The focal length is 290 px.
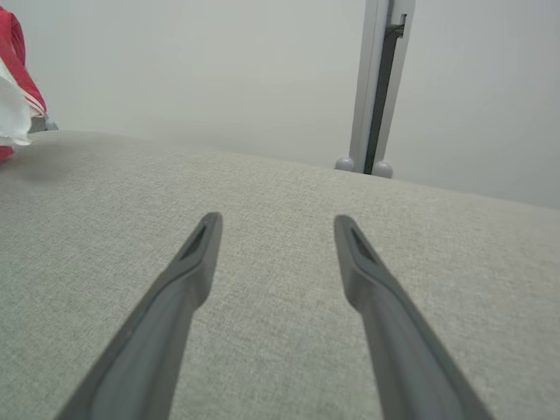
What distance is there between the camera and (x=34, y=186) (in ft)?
0.960

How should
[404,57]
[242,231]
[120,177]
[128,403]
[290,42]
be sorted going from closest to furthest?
[128,403] < [242,231] < [120,177] < [404,57] < [290,42]

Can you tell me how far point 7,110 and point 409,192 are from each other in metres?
0.380

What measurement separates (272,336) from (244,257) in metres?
0.062

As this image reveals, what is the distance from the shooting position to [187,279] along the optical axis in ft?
0.256

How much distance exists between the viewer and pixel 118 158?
355 millimetres

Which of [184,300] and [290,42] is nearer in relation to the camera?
[184,300]

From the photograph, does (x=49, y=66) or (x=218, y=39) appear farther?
(x=49, y=66)

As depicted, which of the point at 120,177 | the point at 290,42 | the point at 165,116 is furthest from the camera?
the point at 165,116

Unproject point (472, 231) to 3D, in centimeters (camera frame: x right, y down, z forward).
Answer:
(15.2, 1.7, 22.2)

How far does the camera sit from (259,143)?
66.2 centimetres

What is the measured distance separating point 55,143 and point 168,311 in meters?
0.481

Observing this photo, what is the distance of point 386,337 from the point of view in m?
0.067

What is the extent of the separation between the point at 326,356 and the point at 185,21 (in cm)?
66.5

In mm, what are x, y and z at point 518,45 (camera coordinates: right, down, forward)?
(350, -242, 399)

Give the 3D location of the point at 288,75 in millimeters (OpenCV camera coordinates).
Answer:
(17, -264, 555)

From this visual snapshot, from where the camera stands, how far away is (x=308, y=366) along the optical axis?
0.452 feet

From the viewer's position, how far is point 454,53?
437mm

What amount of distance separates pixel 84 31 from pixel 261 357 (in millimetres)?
879

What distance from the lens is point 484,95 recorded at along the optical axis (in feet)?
1.473

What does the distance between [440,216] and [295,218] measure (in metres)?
0.123

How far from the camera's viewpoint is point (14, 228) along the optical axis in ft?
0.760

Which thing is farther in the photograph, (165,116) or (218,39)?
(165,116)
